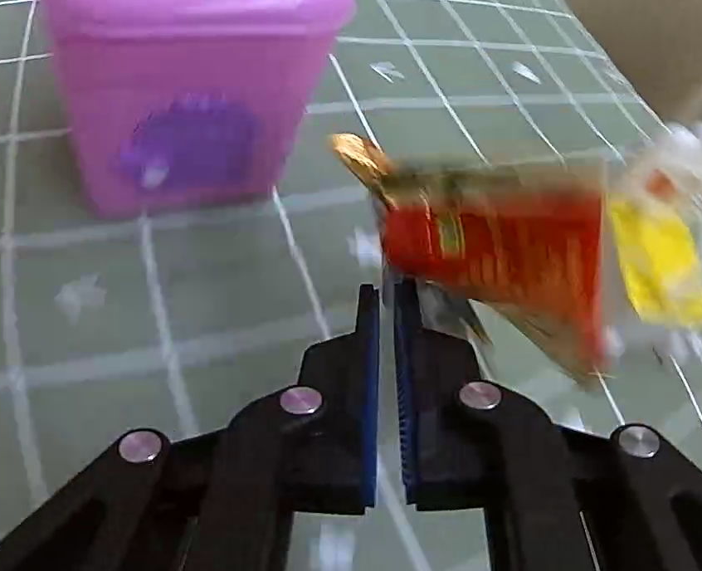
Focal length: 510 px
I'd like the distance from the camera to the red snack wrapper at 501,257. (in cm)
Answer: That's 10.1 centimeters.
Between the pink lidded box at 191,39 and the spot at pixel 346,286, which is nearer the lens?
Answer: Looks like the pink lidded box at 191,39.
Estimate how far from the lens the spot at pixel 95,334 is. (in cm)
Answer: Approximately 14.2 centimeters.
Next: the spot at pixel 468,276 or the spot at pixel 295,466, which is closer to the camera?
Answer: The spot at pixel 295,466, by the look of it.
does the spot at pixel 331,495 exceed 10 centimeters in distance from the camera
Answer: No
